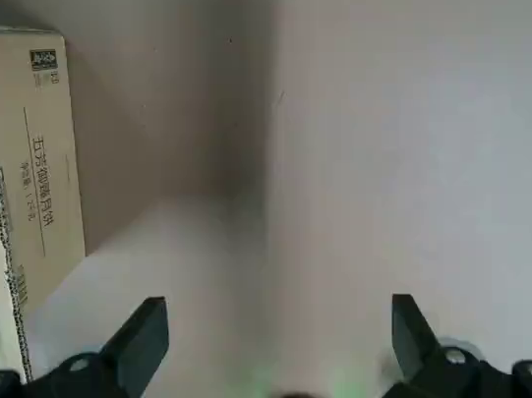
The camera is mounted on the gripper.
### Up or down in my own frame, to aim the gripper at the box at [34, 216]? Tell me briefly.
You'd move down.

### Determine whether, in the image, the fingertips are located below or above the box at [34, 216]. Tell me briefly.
The fingertips appear below the box at [34, 216] in the image.

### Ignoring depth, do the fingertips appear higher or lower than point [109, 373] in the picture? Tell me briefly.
In the picture, the fingertips appear higher than point [109, 373].

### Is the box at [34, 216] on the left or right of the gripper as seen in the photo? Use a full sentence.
To grasp the box, the jaws have to slide left.

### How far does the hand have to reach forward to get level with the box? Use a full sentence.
The forward offset of the box from the gripper's fingertips along the gripper's pointing direction is 30.1 centimeters.

